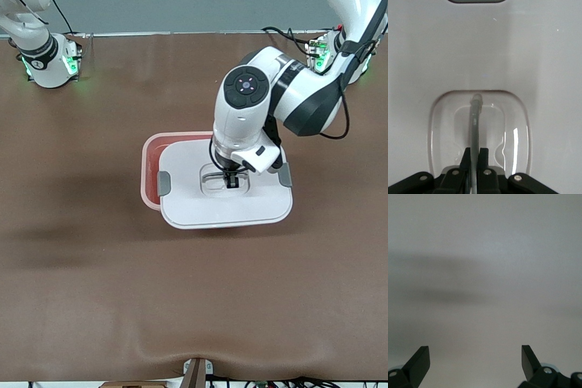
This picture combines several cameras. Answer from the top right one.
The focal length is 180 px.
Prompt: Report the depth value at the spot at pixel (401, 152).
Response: Depth: 17.5 centimeters.

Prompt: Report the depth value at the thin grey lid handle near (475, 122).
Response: Depth: 15.8 centimeters.

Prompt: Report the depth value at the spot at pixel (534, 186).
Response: Depth: 10.3 centimeters.

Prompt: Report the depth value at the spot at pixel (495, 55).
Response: Depth: 15.5 centimeters.

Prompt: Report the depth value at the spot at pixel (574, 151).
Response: Depth: 16.6 centimeters.

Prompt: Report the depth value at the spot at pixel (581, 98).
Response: Depth: 15.8 centimeters.

